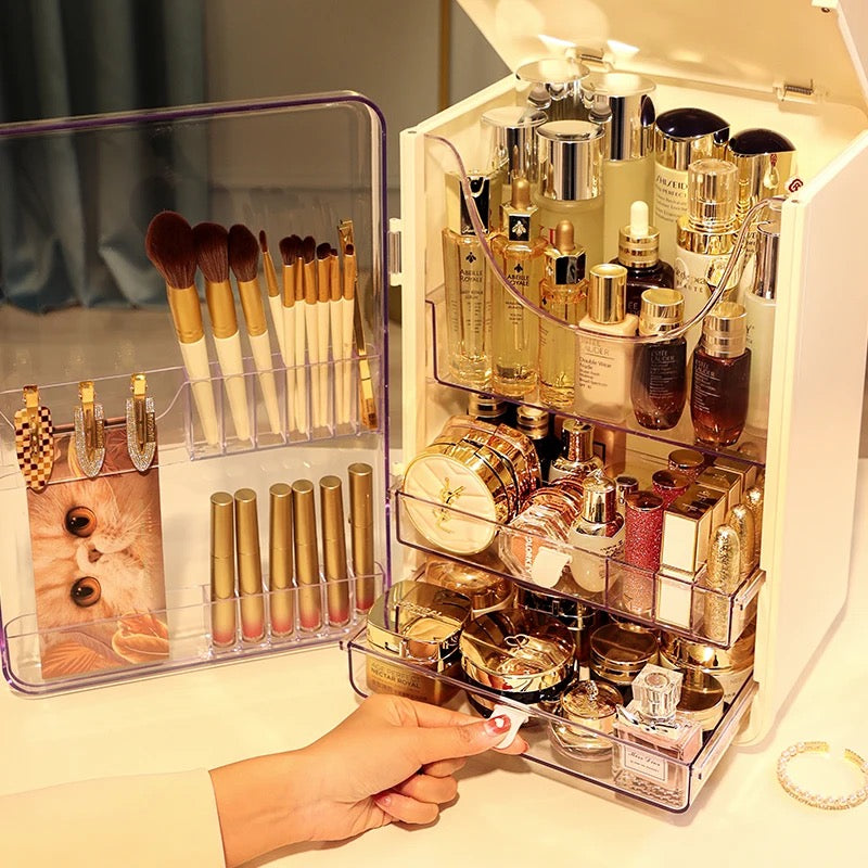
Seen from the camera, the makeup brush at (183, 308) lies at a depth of 1.4 m.
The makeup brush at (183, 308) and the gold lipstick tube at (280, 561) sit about 0.2 m from each other.
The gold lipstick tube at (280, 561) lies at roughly 1.5 m from the camera.
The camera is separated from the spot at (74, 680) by 1.5 m.
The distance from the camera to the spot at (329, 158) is 1.5 m.
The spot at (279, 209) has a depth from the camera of 1.5 m.
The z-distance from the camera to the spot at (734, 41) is 1.4 m.
